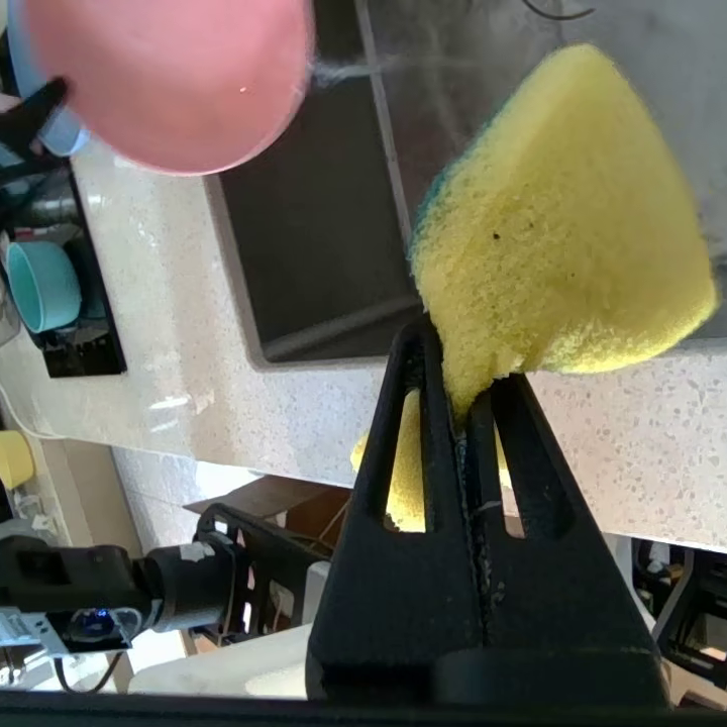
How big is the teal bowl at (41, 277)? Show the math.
True size: about 10.9 cm
Edge pixels: (33, 243), (55, 328)
Size in the image = sqrt((55 - 33)^2 + (328 - 243)^2) = 88 px
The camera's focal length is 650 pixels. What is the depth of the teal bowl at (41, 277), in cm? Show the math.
Depth = focal length * true size / size in the image = 650 * 10.9 / 88 = 80.5 cm
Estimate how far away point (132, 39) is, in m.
0.452
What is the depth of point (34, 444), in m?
1.305
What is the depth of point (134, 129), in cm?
47.7
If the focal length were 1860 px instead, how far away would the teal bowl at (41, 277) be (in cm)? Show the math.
Depth = focal length * true size / size in the image = 1860 * 10.9 / 88 = 230.4 cm
